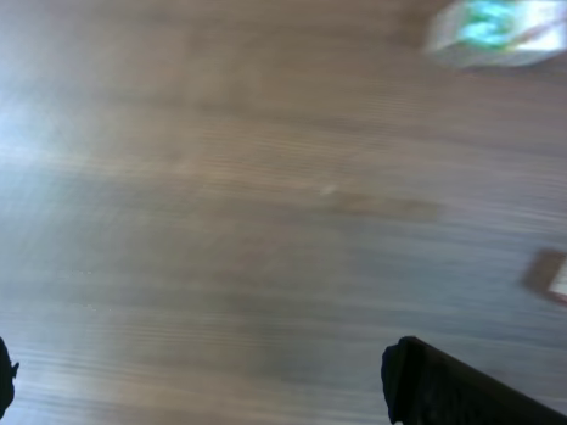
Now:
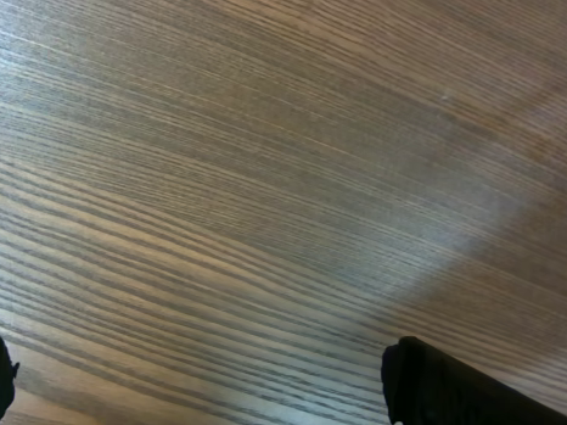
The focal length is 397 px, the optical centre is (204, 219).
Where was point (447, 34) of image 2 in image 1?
[309, 140]
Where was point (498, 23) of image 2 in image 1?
[355, 117]
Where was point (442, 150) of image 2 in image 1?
[337, 240]
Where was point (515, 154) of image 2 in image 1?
[412, 224]
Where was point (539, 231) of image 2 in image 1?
[463, 289]
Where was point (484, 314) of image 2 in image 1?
hidden
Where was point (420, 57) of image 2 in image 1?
[290, 166]
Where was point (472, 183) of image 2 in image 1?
[377, 261]
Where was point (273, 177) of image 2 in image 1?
[182, 302]
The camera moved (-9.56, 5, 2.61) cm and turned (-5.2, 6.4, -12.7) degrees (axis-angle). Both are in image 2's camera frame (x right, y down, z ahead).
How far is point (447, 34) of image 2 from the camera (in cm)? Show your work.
Same point in image 1: (309, 140)
Lens distortion: small
With the camera's turn undone = (309, 140) rotated by (5.2, -6.4, 12.7) degrees = (283, 125)
Disparity in x = 283 - 447 = -164 px
Pixels from centre = 283 - 204 = 79 px
Depth = (focal length · move right - pixels from centre · move ahead) / disparity = (397 · (-9.56) - 79 · 2.61) / (-164) = (-3795.32 - 206.19) / (-164) = -4001.51 / (-164) = 24.4 cm
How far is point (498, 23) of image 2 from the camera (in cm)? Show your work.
Same point in image 1: (355, 117)
Lens distortion: small
With the camera's turn undone = (355, 117) rotated by (5.2, -6.4, 12.7) degrees = (331, 113)
Disparity in x = 331 - 498 = -167 px
Pixels from centre = 331 - 204 = 127 px
Depth = (focal length · move right - pixels from centre · move ahead) / disparity = (397 · (-9.56) - 127 · 2.61) / (-167) = (-3795.32 - 331.47) / (-167) = -4126.79 / (-167) = 24.7 cm
